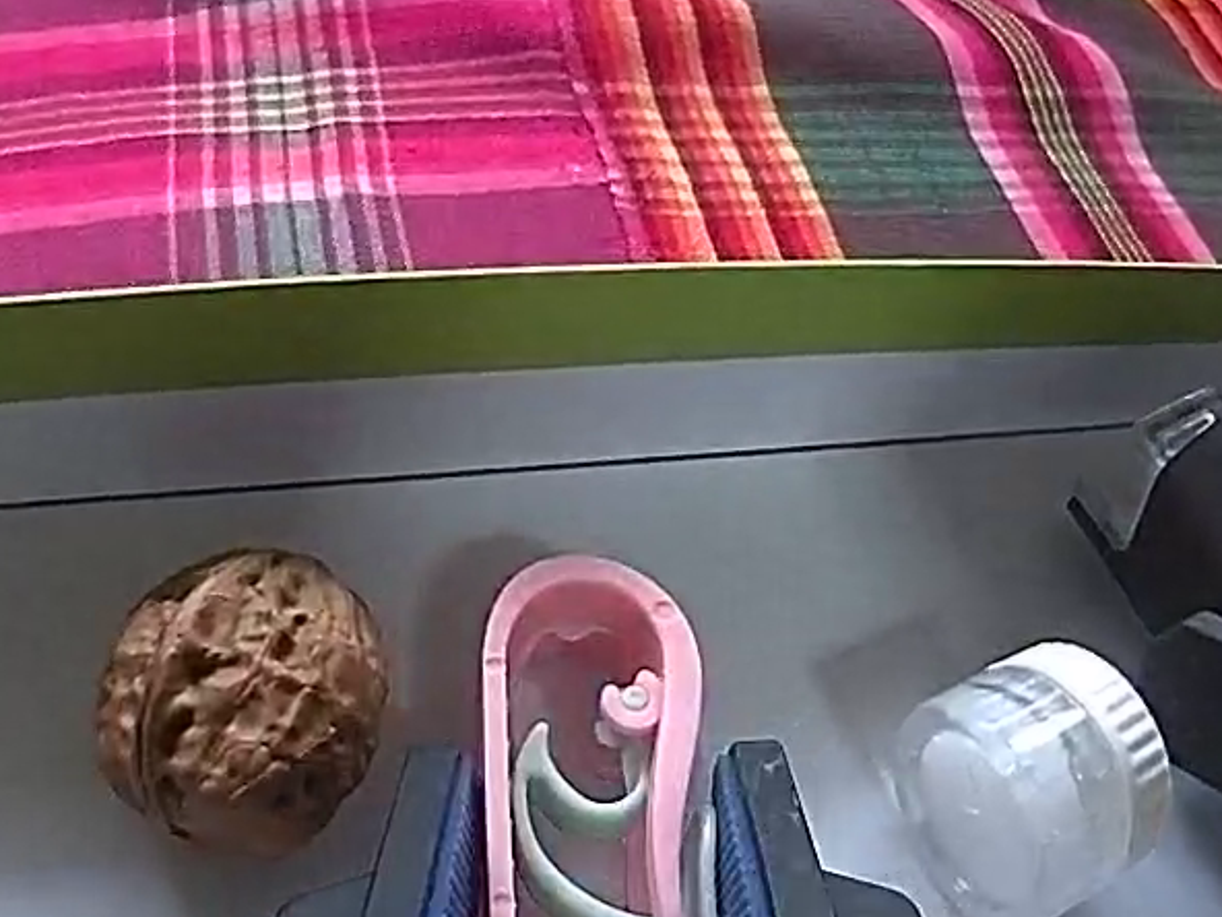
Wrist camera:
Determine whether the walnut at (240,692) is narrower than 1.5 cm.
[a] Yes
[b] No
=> b
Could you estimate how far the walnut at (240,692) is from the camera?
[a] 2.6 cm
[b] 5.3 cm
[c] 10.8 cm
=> c
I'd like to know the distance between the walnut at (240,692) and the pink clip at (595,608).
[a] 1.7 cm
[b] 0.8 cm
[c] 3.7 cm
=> c
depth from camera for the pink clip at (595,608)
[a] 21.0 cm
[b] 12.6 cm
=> b
